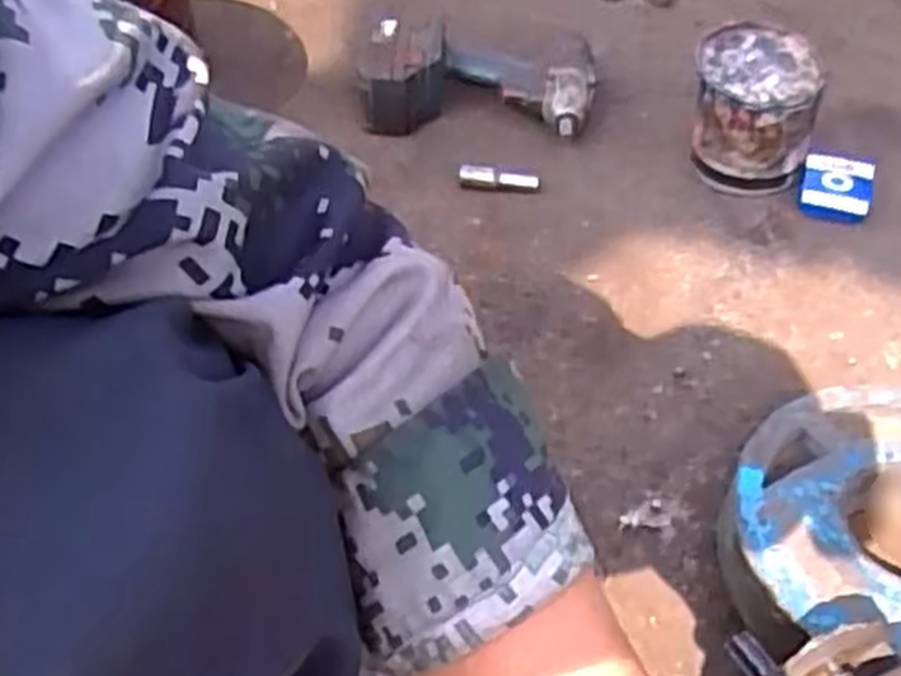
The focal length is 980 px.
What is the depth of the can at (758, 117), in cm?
97.1
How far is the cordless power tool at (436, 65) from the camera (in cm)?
103.3
